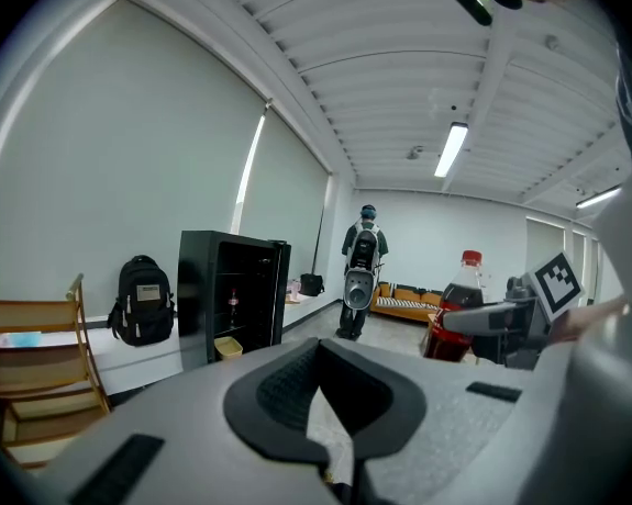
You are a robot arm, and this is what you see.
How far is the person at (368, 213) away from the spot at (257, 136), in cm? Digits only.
151.9
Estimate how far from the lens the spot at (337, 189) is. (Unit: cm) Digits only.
306.9
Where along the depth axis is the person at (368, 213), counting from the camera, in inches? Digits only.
77.6
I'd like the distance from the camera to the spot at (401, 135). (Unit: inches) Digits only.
81.4
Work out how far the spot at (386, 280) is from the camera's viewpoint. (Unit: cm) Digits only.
348.1
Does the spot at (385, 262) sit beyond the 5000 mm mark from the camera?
no
